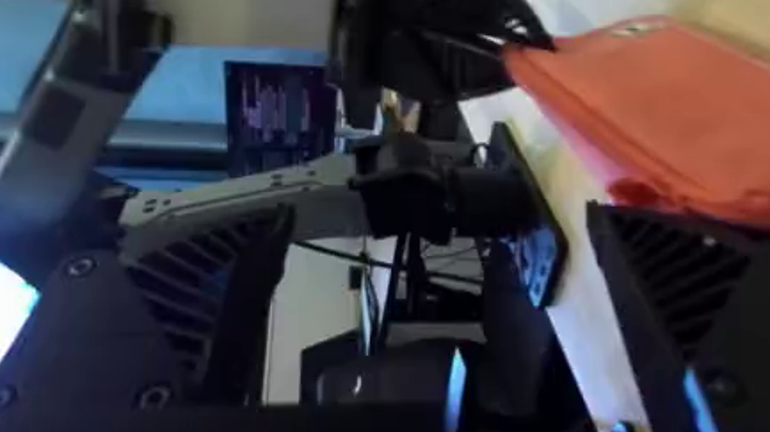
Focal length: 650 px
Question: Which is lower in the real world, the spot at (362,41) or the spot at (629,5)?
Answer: the spot at (629,5)

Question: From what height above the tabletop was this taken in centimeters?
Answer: 21.6 cm

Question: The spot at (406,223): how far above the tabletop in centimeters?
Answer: 11.2 cm

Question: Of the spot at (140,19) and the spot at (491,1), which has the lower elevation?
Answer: the spot at (491,1)

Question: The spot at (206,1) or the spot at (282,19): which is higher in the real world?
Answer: the spot at (206,1)

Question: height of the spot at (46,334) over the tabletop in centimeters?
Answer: 24.9 cm

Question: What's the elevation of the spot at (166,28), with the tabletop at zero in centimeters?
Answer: 27.9 cm

